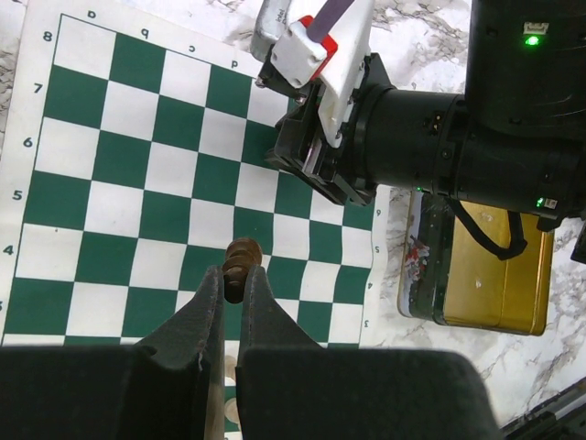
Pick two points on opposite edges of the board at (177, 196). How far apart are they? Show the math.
Physical size ≈ 32.9 cm
Opposite edges: (0, 166), (384, 233)
Apparent size = √((384 − 0)² + (233 − 166)²) = 390 px
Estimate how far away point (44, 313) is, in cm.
26.5
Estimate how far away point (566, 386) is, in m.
0.548
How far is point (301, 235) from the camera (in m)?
0.355
